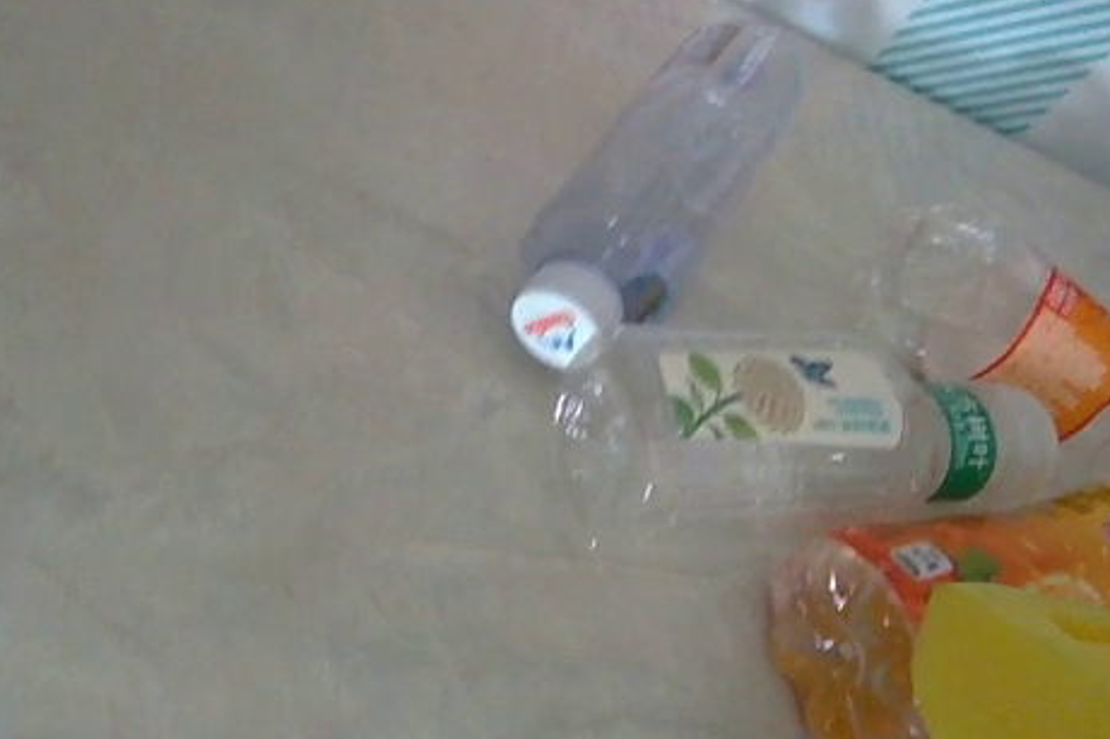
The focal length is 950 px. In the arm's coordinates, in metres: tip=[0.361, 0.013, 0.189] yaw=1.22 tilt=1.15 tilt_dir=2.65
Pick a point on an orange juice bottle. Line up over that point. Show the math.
Orange juice bottle: pixel (858, 646)
Spot straight below the gripper: below the picture
Error right in the picture ≈ 0.155 m
Error up in the picture ≈ 0.049 m
Picture right, in the arm's axes = (cos(yaw), sin(yaw)) = (cos(1.22), sin(1.22)) = (0.344, 0.939)
Picture up, in the arm's axes = (-sin(yaw), cos(yaw)) = (-0.939, 0.344)
Move = error right · picture right + error up · picture up = 0.155 · (0.344, 0.939) + 0.049 · (-0.939, 0.344) = (0.007, 0.162) m
Goal = tip + move = (0.361, 0.013) + (0.007, 0.162) = (0.368, 0.175) m
Length of the move = √(0.007² + 0.162²) = 0.162 m
Lined up already (within 0.02 m)? 0.162 ≥ 0.02, so no
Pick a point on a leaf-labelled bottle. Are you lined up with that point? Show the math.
Leaf-labelled bottle: pixel (798, 434)
Spot straight below the gripper: below the picture
Error right in the picture ≈ 0.134 m
Error up in the picture ≈ 0.098 m
Picture right, in the arm's axes = (cos(yaw), sin(yaw)) = (cos(1.22), sin(1.22)) = (0.344, 0.939)
Picture up, in the arm's axes = (-sin(yaw), cos(yaw)) = (-0.939, 0.344)
Move = error right · picture right + error up · picture up = 0.134 · (0.344, 0.939) + 0.098 · (-0.939, 0.344) = (-0.046, 0.160) m
Goal = tip + move = (0.361, 0.013) + (-0.046, 0.160) = (0.315, 0.173) m
Length of the move = √((-0.046)² + 0.160²) = 0.166 m
Lined up (within 0.02 m)? 0.166 ≥ 0.02, so no
